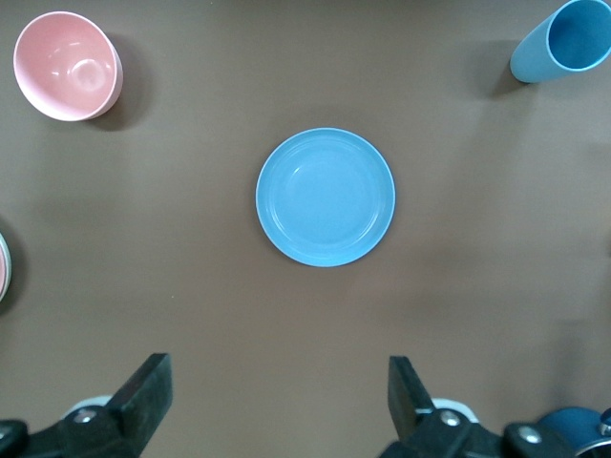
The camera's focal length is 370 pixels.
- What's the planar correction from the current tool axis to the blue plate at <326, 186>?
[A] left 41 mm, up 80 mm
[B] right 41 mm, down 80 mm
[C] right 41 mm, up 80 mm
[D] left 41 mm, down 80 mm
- C
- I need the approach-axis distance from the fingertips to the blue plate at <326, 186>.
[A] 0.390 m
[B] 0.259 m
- A
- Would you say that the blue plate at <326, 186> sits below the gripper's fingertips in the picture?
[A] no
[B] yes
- A
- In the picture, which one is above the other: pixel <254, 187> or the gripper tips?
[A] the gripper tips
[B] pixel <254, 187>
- B
